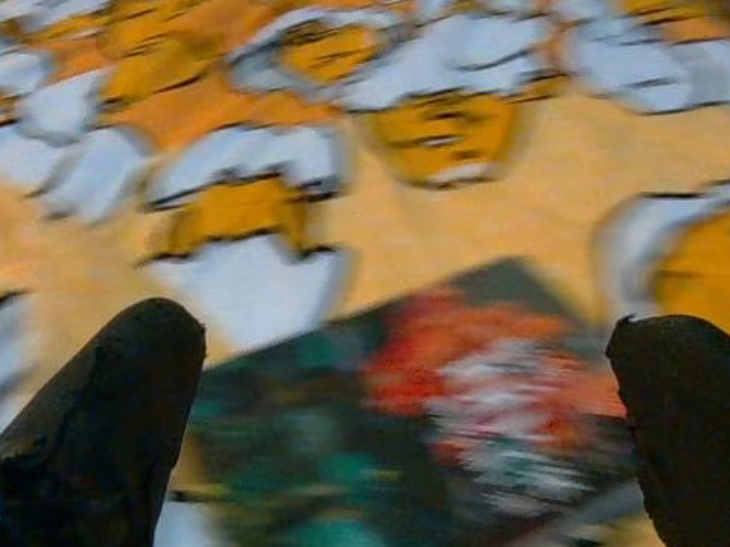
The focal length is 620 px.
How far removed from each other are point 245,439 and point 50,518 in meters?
0.20

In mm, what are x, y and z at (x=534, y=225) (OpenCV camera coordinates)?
(95, -26, 348)

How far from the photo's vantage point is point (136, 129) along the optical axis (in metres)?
0.47

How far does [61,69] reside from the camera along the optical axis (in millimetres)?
577

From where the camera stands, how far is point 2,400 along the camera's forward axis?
0.26 metres

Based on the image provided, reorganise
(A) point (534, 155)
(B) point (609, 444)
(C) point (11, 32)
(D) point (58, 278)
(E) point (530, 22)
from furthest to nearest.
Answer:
(C) point (11, 32), (E) point (530, 22), (A) point (534, 155), (D) point (58, 278), (B) point (609, 444)

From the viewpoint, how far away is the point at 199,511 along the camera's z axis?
0.23 m

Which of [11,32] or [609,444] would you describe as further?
[11,32]

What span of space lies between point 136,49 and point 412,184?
344 millimetres

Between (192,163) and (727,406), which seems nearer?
(727,406)

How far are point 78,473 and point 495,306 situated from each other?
0.26 metres

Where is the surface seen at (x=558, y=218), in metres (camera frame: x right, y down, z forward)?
(0.110, -0.031, 0.350)

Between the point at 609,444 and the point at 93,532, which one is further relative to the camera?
the point at 609,444

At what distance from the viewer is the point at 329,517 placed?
9.01 inches

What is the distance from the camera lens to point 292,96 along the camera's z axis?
1.615 ft

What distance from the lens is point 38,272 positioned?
30.2 centimetres

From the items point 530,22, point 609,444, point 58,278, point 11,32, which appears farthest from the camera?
point 11,32

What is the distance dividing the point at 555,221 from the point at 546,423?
0.14 metres

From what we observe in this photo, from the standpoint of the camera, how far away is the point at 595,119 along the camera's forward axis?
42.3 cm

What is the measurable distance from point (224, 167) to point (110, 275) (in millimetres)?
133

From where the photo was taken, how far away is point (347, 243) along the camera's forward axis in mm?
352

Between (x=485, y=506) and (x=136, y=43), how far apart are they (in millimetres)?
549

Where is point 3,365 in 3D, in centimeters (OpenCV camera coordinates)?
(-16.4, 4.2, 27.7)
